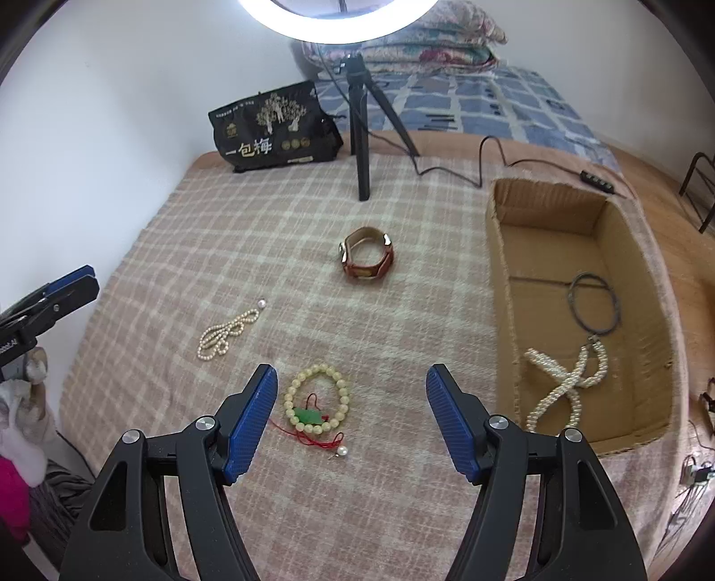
> Is the brown-strapped watch's width bigger than 3 centimeters? True or false?
True
> What's the camera's distance to the cardboard box? (in centimetres) No need to be exact. Number only.
26
> Length of the straight line joining the black tripod seen at (358,75) and the cardboard box seen at (547,233)? (in centimetres) No need to be exact. Number only.
30
> Camera-to-black tripod seen at (358,75) range? (in centimetres) No need to be exact. Number only.
26
